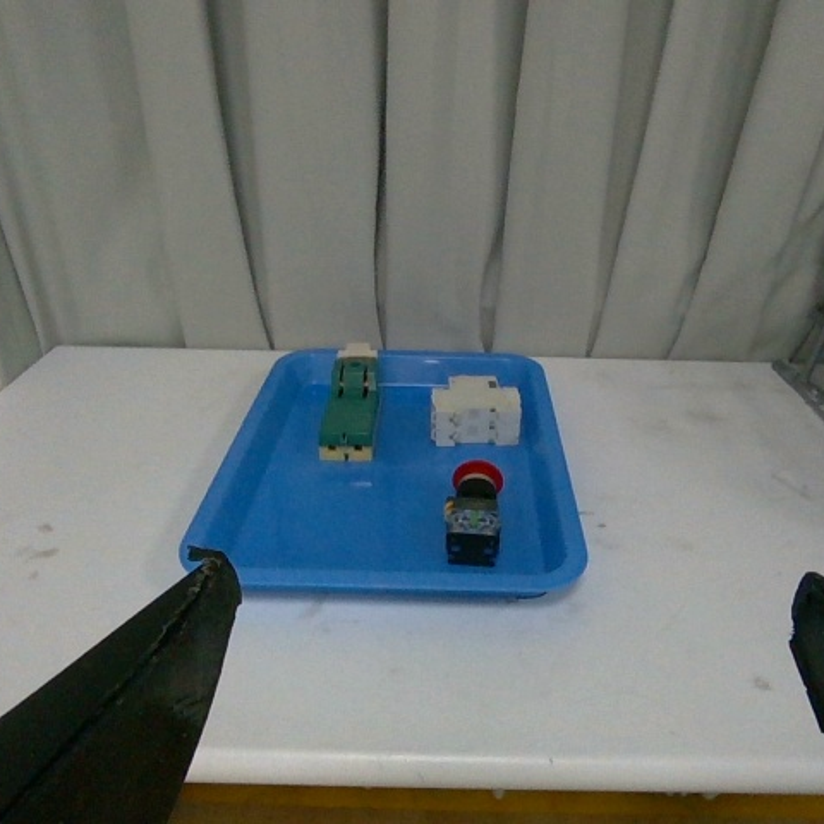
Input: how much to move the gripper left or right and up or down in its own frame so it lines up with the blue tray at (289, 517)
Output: 4.8 in to the left, 9.8 in down
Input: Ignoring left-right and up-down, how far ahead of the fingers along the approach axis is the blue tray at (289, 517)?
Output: 13.1 in
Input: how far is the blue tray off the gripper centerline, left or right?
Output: 4.8 in to the left
